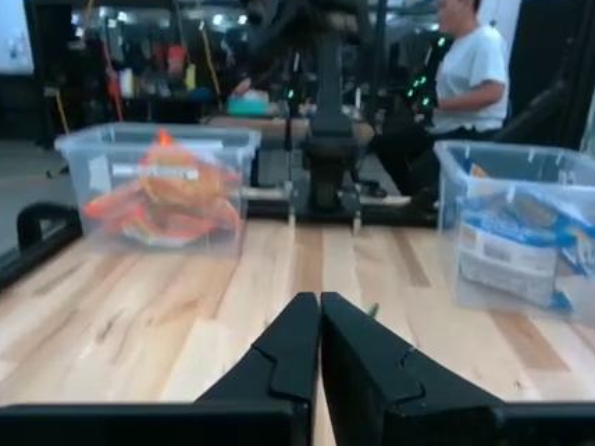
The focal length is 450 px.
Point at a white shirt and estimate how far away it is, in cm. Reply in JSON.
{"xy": [473, 64], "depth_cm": 201.1}
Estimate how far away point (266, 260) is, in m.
0.611
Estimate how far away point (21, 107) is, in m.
5.022
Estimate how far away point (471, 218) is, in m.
0.478
